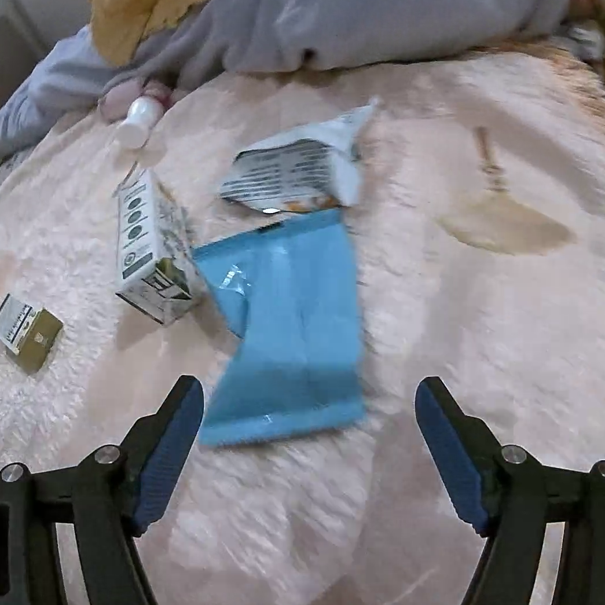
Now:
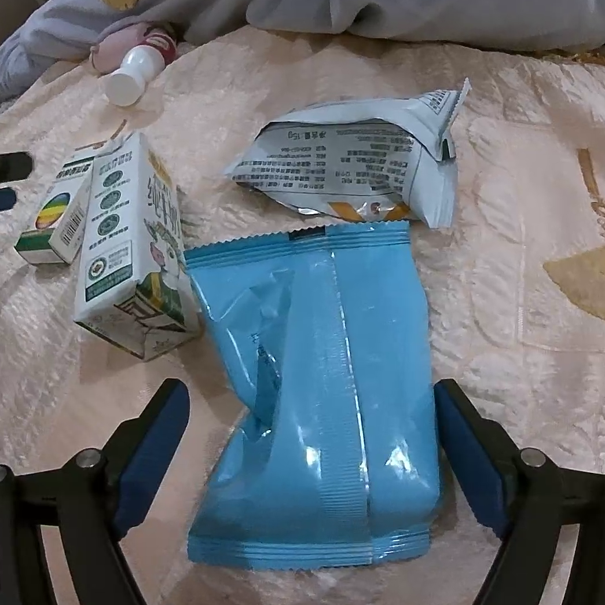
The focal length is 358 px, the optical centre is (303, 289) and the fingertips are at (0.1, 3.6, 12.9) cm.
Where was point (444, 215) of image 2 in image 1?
[356, 196]
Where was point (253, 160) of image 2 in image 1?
[232, 180]
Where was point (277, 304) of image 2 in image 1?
[253, 273]
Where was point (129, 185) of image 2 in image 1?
[146, 206]
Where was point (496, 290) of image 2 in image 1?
[402, 241]
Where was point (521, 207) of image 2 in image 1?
[423, 181]
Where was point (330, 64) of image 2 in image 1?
[291, 97]
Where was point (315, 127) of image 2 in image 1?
[271, 151]
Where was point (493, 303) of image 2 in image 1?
[399, 250]
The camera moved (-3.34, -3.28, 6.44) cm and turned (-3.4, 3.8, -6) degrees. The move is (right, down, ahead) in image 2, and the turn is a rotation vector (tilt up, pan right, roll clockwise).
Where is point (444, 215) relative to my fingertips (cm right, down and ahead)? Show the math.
In image 1: (356, 196)
Lens distortion: too large to triangulate
Estimated depth: about 13.4 cm
Right of the camera: about 5.7 cm
Down from the camera: about -3.0 cm
Offset = (right, down, depth) - fingertips = (5.7, -3.0, 13.4) - (0.1, 3.6, 12.9) = (5.6, -6.6, 0.5) cm
Between the fingers? no
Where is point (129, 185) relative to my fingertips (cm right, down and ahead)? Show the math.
In image 1: (146, 206)
Lens distortion: noticeable, but triangulation still works here
With the camera's turn undone = (146, 206) rotated by (3.4, -3.8, 6) degrees = (125, 162)
Shift in y = 162 - 185 = -23 px
Pixels from centre = 162 - 289 = -127 px
Depth = (focal length * move down - pixels from centre * move ahead) / shift = (358 * (-3.28) - (-127) * 6.44) / (-23) = (-1174.24 - (-817.88)) / (-23) = -356.36 / (-23) = 15.5 cm
Right of the camera: about -8.5 cm
Down from the camera: about -5.1 cm
Offset = (right, down, depth) - fingertips = (-8.5, -5.1, 15.5) - (0.1, 3.6, 12.9) = (-8.6, -8.7, 2.6) cm
Between the fingers? no
